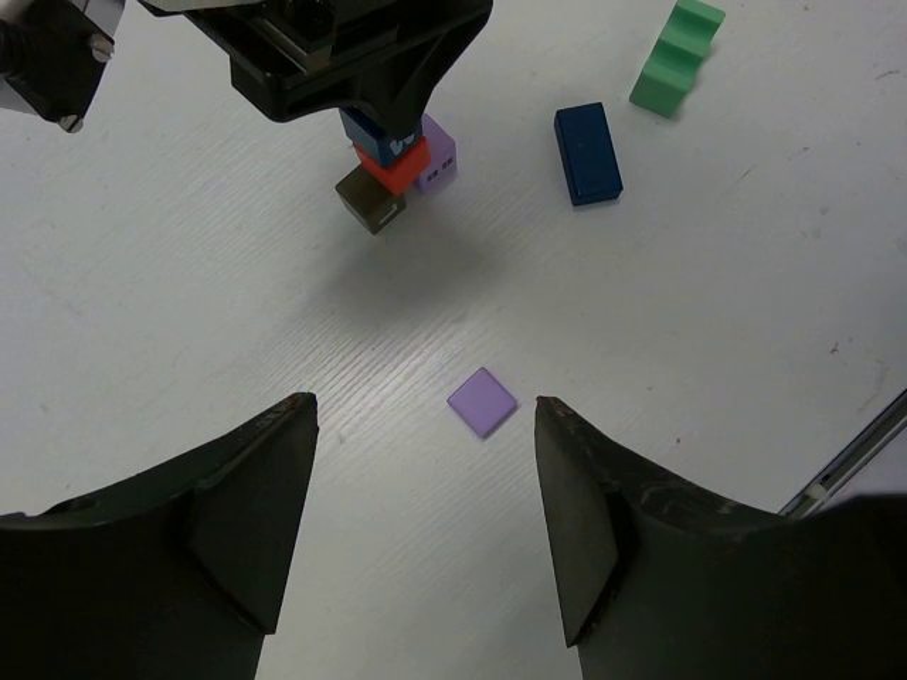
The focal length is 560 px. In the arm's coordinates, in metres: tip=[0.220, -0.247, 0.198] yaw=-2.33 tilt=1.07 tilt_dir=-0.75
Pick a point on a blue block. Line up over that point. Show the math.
Blue block: at (581, 128)
Where the gripper would land: (439, 430)
Gap right in the picture ≈ 0.088 m
Gap up in the picture ≈ 0.184 m
Picture right, in the arm's axes = (cos(yaw), sin(yaw)) = (cos(-2.33), sin(-2.33)) = (-0.688, -0.725)
Picture up, in the arm's axes = (-sin(yaw), cos(yaw)) = (0.725, -0.688)
Move = gap right · picture right + gap up · picture up = 0.088 · (-0.688, -0.725) + 0.184 · (0.725, -0.688) = (0.073, -0.190) m
Target = tip + move = (0.220, -0.247) + (0.073, -0.190) = (0.293, -0.437) m
Length of the move = √(0.073² + (-0.190)²) = 0.204 m
Lined up before the move (within 0.02 m)? 0.204 ≥ 0.02, so no
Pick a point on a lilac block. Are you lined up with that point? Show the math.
Lilac block: at (479, 403)
Where the gripper would land: (439, 430)
Gap right in the picture ≈ 0.024 m
Gap up in the picture ≈ 0.016 m
Picture right, in the arm's axes = (cos(yaw), sin(yaw)) = (cos(-2.33), sin(-2.33)) = (-0.688, -0.725)
Picture up, in the arm's axes = (-sin(yaw), cos(yaw)) = (0.725, -0.688)
Move = gap right · picture right + gap up · picture up = 0.024 · (-0.688, -0.725) + 0.016 · (0.725, -0.688) = (-0.005, -0.028) m
Target = tip + move = (0.220, -0.247) + (-0.005, -0.028) = (0.215, -0.275) m
Length of the move = √((-0.005)² + (-0.028)²) = 0.028 m
Lined up (within 0.02 m)? 0.028 ≥ 0.02, so no
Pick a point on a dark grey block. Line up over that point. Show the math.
Dark grey block: at (370, 201)
Where the gripper would land: (439, 430)
Gap right in the picture ≈ -0.040 m
Gap up in the picture ≈ 0.132 m
Picture right, in the arm's axes = (cos(yaw), sin(yaw)) = (cos(-2.33), sin(-2.33)) = (-0.688, -0.725)
Picture up, in the arm's axes = (-sin(yaw), cos(yaw)) = (0.725, -0.688)
Move = gap right · picture right + gap up · picture up = -0.040 · (-0.688, -0.725) + 0.132 · (0.725, -0.688) = (0.123, -0.062) m
Target = tip + move = (0.220, -0.247) + (0.123, -0.062) = (0.343, -0.309) m
Length of the move = √(0.123² + (-0.062)²) = 0.138 m
Lined up before the move (within 0.02 m)? 0.138 ≥ 0.02, so no
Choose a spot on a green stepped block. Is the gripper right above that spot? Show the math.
Green stepped block: at (666, 81)
Where the gripper would land: (439, 430)
Gap right in the picture ≈ 0.136 m
Gap up in the picture ≈ 0.205 m
Picture right, in the arm's axes = (cos(yaw), sin(yaw)) = (cos(-2.33), sin(-2.33)) = (-0.688, -0.725)
Picture up, in the arm's axes = (-sin(yaw), cos(yaw)) = (0.725, -0.688)
Move = gap right · picture right + gap up · picture up = 0.136 · (-0.688, -0.725) + 0.205 · (0.725, -0.688) = (0.055, -0.240) m
Target = tip + move = (0.220, -0.247) + (0.055, -0.240) = (0.275, -0.487) m
Length of the move = √(0.055² + (-0.240)²) = 0.246 m
Lined up (within 0.02 m)? 0.246 ≥ 0.02, so no
